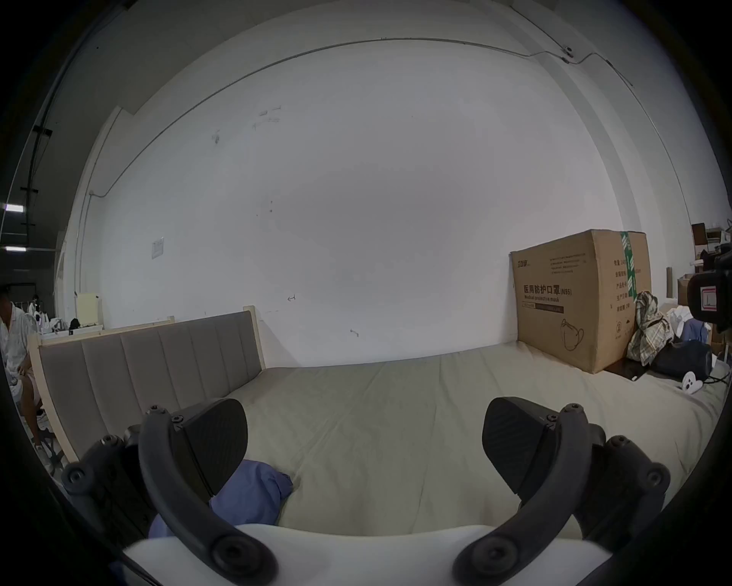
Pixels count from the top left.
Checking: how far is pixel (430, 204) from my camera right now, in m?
1.073 m

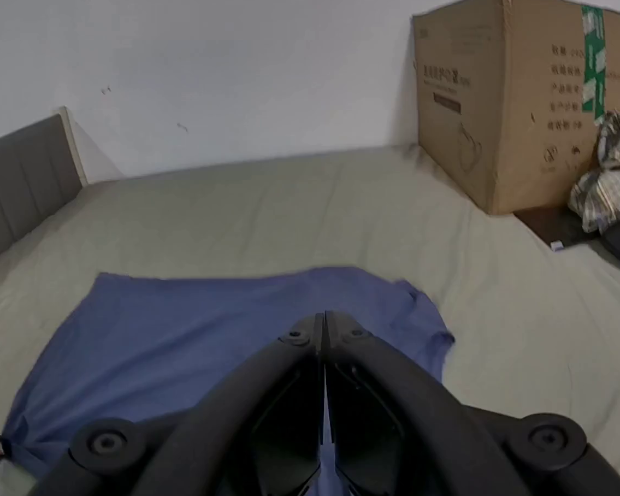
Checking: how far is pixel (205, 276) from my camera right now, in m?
0.579 m

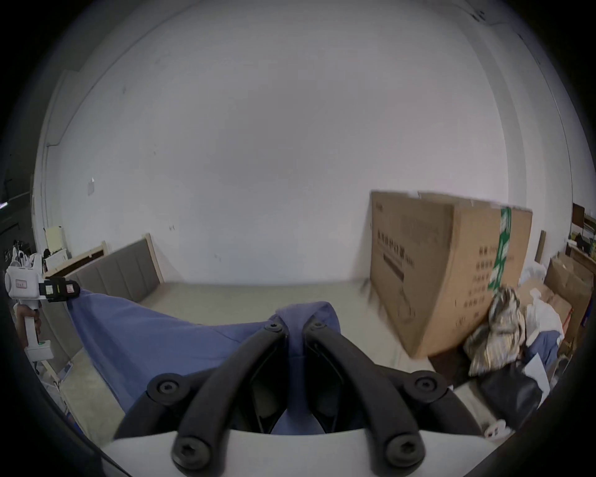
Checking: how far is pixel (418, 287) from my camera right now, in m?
0.451 m

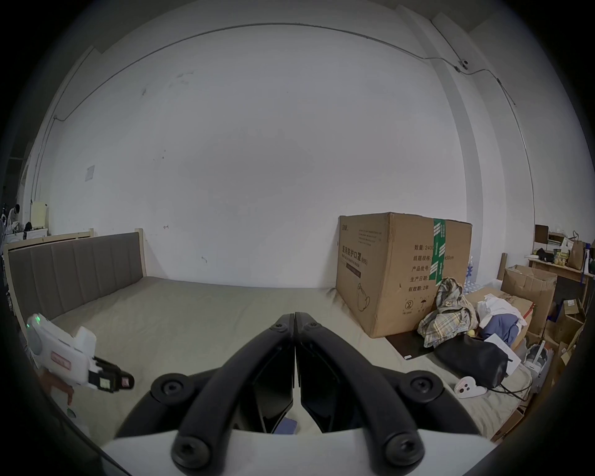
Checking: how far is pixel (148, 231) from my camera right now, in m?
1.061 m

